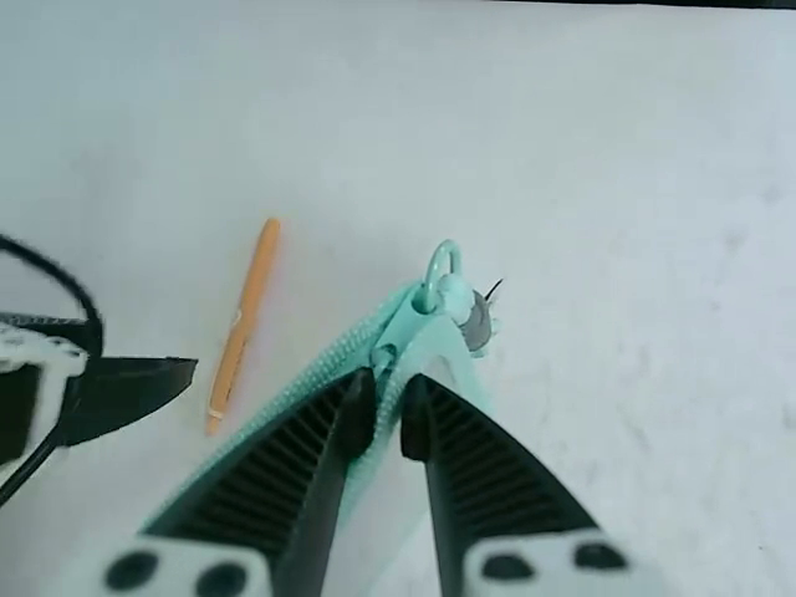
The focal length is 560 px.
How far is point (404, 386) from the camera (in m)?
0.144
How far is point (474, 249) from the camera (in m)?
0.328
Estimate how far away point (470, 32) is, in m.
0.357
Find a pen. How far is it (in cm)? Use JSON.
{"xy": [243, 326], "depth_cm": 33.9}
